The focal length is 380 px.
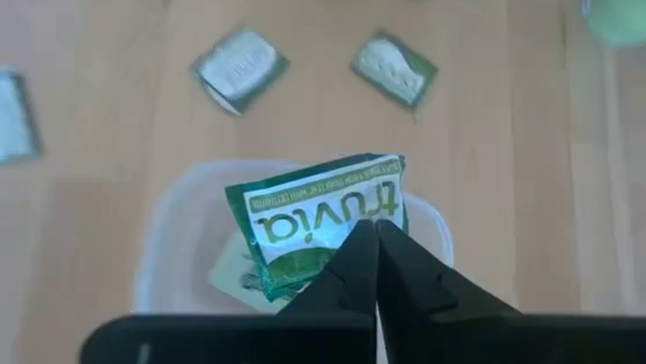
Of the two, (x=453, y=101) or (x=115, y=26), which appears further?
(x=453, y=101)

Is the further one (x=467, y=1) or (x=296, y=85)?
(x=467, y=1)

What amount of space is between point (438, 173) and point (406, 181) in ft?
0.075

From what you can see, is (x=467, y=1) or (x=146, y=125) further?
(x=467, y=1)

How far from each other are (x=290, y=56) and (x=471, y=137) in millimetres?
133

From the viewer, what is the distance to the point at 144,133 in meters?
0.216

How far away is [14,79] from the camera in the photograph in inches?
8.20

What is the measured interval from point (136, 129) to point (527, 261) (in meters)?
0.257

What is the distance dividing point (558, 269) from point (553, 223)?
3.1 centimetres

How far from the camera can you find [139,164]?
0.697 ft

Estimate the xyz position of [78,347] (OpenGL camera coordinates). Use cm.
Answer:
(-12.3, -8.3, -19.0)

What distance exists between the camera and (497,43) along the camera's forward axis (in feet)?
0.891

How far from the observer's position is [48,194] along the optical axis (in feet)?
0.662

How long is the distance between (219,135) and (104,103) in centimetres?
6.6

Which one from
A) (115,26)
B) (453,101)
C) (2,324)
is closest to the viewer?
(2,324)

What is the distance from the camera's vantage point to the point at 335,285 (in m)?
0.068

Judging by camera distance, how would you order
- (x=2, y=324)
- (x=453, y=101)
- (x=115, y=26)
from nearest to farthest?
(x=2, y=324), (x=115, y=26), (x=453, y=101)

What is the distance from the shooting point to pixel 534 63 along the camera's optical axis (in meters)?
0.274

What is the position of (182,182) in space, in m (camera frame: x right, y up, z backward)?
(-0.080, 0.000, -0.215)

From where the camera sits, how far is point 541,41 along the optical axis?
279 mm

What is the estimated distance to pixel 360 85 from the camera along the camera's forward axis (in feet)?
0.807

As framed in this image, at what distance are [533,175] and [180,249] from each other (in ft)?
0.765

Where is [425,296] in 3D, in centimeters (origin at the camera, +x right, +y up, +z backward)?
(1.8, -2.0, -6.4)
